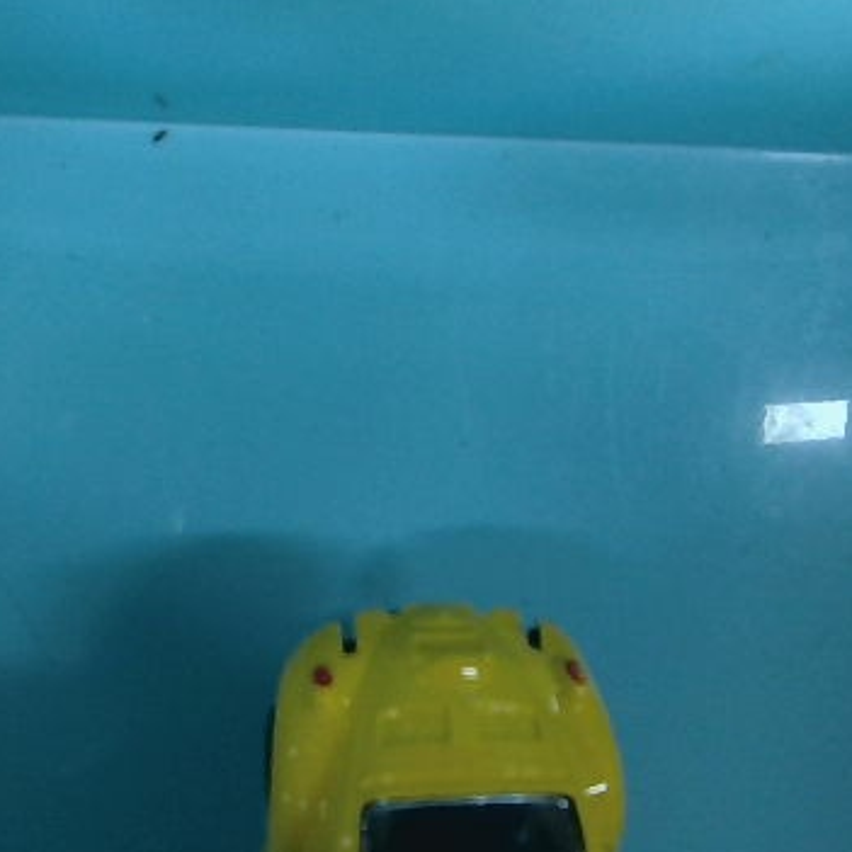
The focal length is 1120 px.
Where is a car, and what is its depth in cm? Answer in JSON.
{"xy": [447, 787], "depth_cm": 12.5}
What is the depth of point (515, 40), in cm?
13.4
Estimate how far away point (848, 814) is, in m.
0.193
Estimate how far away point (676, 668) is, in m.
0.190
